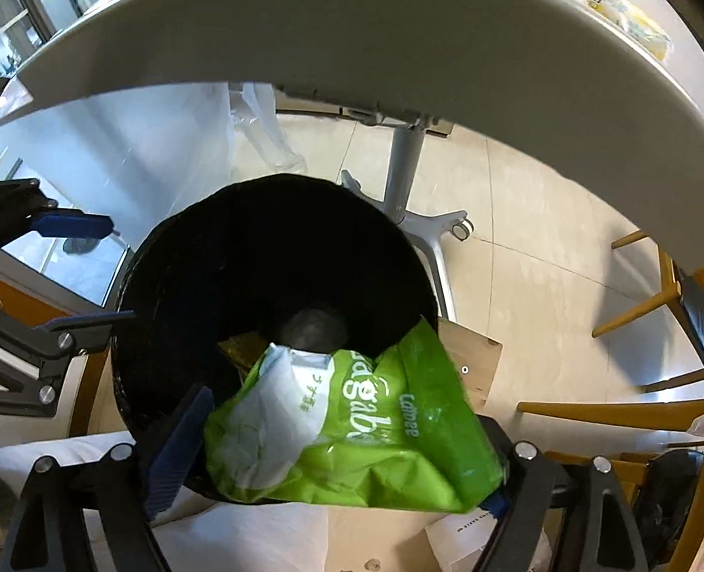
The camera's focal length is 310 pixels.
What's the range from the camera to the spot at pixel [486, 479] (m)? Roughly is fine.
0.07 metres
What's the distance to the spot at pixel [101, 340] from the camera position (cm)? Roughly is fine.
10 centimetres
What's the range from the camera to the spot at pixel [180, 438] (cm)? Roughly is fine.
8 centimetres
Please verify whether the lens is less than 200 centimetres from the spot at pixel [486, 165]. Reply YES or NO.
YES
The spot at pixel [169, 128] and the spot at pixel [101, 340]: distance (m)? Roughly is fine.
0.50 metres
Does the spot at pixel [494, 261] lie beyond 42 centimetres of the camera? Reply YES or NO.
YES
